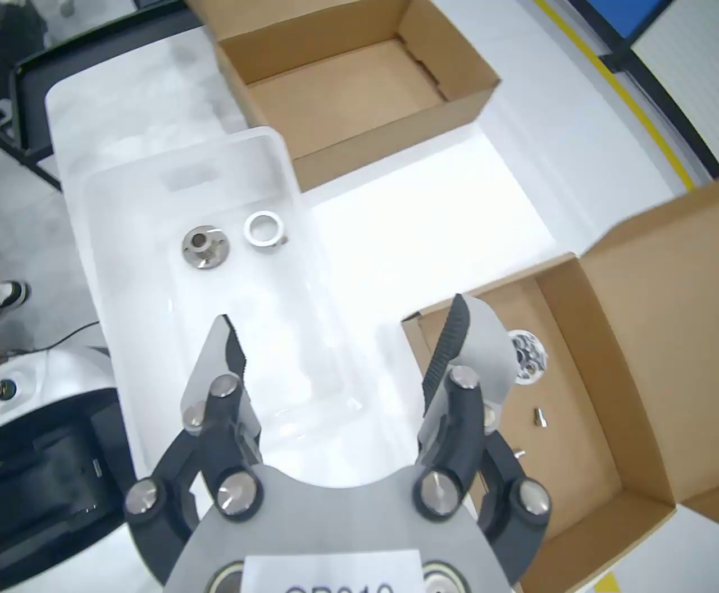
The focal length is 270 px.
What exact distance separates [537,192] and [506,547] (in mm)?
1413

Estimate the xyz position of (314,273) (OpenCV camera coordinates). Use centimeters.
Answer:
(-4.6, -3.0, 34.0)

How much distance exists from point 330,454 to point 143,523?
0.872 ft

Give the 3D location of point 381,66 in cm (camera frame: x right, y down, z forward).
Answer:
(5.3, -38.7, 42.0)

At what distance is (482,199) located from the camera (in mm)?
380

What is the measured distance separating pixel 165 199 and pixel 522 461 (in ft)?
1.705

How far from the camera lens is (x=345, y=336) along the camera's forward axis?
0.327 meters

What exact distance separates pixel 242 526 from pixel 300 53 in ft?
1.809

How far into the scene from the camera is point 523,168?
1137 millimetres

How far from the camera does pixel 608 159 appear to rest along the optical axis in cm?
119.8

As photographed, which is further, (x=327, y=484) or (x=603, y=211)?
(x=603, y=211)

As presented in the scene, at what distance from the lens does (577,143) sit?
119.9cm

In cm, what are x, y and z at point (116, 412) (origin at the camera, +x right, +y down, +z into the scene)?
(-53.0, 25.6, 59.2)

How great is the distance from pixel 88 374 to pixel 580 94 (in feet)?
7.597

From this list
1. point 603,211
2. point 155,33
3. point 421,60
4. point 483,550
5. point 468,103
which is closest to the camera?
point 483,550

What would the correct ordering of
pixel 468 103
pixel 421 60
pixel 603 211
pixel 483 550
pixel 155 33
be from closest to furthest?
pixel 483 550
pixel 468 103
pixel 421 60
pixel 155 33
pixel 603 211

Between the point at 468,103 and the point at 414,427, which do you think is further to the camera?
the point at 468,103

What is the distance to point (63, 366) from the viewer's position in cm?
53.9

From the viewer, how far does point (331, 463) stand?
298mm

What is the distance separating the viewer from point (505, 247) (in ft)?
1.207

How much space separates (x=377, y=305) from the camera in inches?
13.31

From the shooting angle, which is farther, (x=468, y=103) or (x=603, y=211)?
(x=603, y=211)

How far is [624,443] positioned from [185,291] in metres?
0.564
